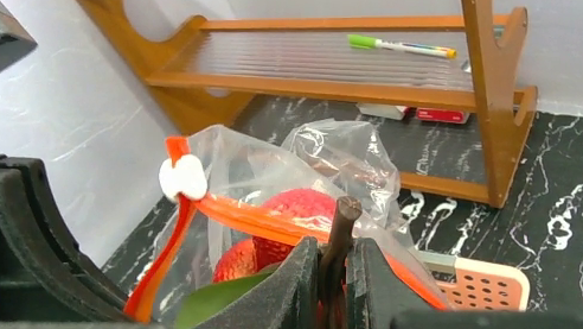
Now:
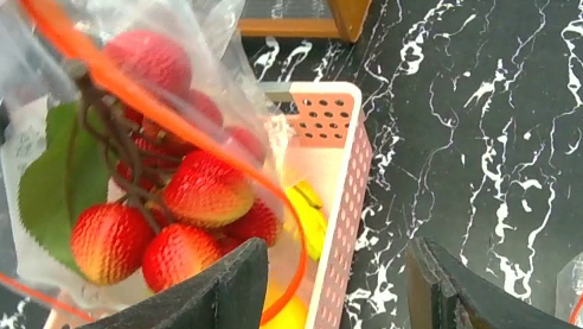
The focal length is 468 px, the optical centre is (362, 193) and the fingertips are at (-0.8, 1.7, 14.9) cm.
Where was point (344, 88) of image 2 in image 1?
[510, 273]
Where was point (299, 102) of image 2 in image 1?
[460, 276]
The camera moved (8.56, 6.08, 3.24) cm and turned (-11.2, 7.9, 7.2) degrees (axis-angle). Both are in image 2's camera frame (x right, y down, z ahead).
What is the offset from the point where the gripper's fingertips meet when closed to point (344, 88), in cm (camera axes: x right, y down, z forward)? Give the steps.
Match in image 1: (510, 273)
Lens distortion: small
With the camera's turn undone = (510, 273) rotated by (11.2, -7.9, -7.2) degrees = (443, 165)
Shift in x = 443 - 344 = 99 px
Pixels from centre = 443 - 362 = 81 px
Depth = (focal length * move right - pixels from centre * move ahead) / shift = (468 * 8.56 - 81 * 3.24) / 99 = (4006.08 - 262.44) / 99 = 3743.64 / 99 = 37.8 cm
Right of the camera = (x - centre x) * depth / focal length = (344 - 362) * 37.8 / 468 = -1.5 cm
Down from the camera = (y - centre y) * depth / focal length = (88 - 193) * 37.8 / 468 = -8.5 cm
From the fingertips = (right, down, depth) - fingertips = (-1.5, -8.5, 37.8) - (-0.8, 1.7, 14.9) = (-0.7, -10.2, 22.9) cm
Between the fingers? no
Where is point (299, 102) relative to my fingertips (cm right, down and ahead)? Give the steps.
Match in image 1: (460, 276)
Lens distortion: small
With the camera's turn undone = (460, 276) rotated by (11.2, -7.9, -7.2) degrees = (397, 175)
Shift in x = 397 - 299 = 98 px
Pixels from centre = 397 - 362 = 35 px
Depth = (focal length * move right - pixels from centre * move ahead) / shift = (468 * 8.56 - 35 * 3.24) / 98 = (4006.08 - 113.4) / 98 = 3892.68 / 98 = 39.7 cm
Right of the camera = (x - centre x) * depth / focal length = (299 - 362) * 39.7 / 468 = -5.3 cm
Down from the camera = (y - centre y) * depth / focal length = (102 - 193) * 39.7 / 468 = -7.7 cm
From the fingertips = (right, down, depth) - fingertips = (-5.3, -7.7, 39.7) - (-0.8, 1.7, 14.9) = (-4.5, -9.4, 24.8) cm
Between the fingers? no
